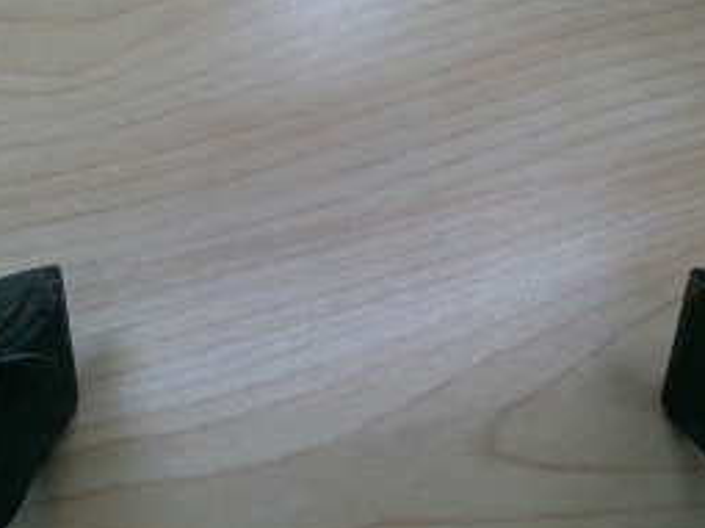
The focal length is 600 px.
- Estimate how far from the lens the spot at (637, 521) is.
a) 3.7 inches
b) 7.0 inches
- a)
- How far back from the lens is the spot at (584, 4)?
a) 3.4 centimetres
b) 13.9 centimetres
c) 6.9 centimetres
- b)
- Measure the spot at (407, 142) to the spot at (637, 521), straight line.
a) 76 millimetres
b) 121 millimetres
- a)
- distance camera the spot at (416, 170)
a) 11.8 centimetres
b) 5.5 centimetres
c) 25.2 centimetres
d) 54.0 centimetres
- a)
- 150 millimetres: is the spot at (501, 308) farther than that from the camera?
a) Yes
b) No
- b)
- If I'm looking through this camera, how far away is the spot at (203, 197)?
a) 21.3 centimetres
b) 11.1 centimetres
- b)
